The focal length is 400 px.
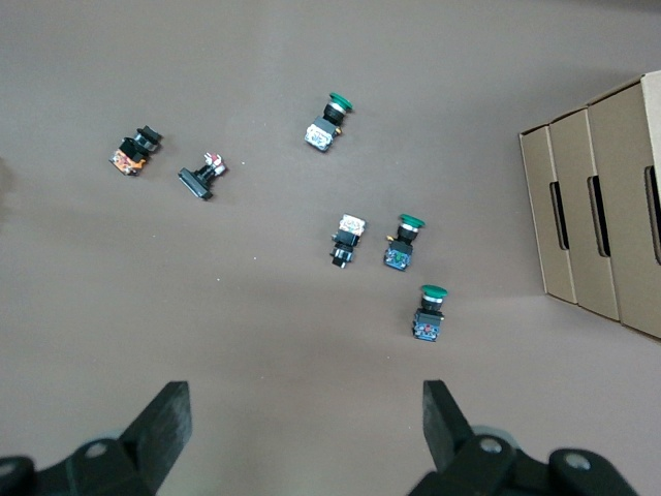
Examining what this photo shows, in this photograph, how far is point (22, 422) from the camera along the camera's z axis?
2.172ft

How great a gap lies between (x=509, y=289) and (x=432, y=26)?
39.9cm

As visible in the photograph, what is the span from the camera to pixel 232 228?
610 millimetres

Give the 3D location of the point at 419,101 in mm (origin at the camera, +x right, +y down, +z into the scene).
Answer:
(126, -214, 577)

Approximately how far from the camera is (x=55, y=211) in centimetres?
62.6

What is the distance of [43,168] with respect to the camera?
0.621m

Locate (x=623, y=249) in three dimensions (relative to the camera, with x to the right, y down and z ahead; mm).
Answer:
(290, 0, 395)

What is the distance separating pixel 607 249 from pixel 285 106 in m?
0.453

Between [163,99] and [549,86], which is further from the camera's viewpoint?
[163,99]

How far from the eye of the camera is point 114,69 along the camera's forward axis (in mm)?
601

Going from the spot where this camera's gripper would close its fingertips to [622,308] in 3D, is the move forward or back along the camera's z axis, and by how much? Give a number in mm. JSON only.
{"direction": "forward", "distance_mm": 250}

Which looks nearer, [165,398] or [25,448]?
[165,398]

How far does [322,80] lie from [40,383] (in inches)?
26.25

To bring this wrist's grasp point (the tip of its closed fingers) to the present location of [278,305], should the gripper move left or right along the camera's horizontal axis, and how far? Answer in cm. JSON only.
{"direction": "left", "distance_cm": 7.4}

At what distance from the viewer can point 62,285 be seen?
2.088ft

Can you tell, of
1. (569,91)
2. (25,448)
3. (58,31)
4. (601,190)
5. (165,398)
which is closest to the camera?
(165,398)

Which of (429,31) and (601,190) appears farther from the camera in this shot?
(429,31)

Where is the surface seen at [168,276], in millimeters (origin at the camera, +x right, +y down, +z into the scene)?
(-257, 42, 624)

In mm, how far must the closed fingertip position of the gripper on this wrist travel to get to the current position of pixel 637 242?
370

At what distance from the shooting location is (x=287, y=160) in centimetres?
59.6

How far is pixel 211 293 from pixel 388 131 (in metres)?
0.365

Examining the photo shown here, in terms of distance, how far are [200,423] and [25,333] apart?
324mm

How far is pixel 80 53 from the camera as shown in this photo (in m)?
0.602

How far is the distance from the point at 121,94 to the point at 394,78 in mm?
411

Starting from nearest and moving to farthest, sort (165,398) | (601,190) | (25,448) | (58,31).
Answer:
1. (165,398)
2. (601,190)
3. (58,31)
4. (25,448)

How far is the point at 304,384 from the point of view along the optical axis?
0.625 m

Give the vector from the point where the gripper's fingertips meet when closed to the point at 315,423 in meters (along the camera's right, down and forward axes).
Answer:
(-0.017, 0.215, 0.466)
